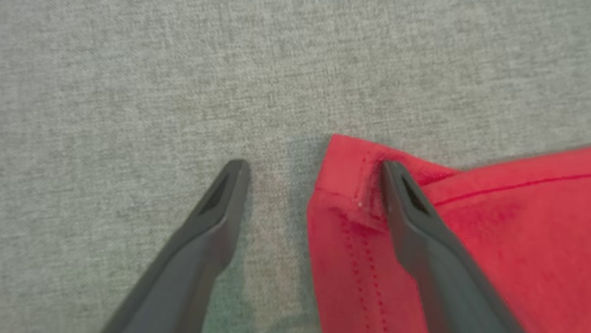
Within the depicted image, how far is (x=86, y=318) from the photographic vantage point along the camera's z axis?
9.7cm

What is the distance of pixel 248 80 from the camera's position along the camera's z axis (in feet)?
0.32

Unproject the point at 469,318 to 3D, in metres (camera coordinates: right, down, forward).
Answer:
(0.032, 0.028, 0.061)

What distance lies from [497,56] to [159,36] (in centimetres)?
10.3

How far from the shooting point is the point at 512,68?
0.10 meters

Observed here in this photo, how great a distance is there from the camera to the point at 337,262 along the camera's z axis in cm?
9.6

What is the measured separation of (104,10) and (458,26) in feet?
0.36

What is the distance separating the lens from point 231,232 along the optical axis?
85 millimetres

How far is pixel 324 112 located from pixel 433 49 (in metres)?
0.04

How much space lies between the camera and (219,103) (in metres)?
0.10

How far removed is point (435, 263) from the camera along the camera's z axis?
0.230 ft

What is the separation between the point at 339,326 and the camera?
0.310ft

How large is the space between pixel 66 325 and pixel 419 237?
10.0cm

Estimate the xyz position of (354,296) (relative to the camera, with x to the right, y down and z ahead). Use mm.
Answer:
(17, 37, 95)

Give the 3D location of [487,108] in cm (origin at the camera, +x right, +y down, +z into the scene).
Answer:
(5.7, -1.7, 9.6)

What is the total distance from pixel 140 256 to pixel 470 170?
3.84 inches

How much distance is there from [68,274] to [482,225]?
0.12 m

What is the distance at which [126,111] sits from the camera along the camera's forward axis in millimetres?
100
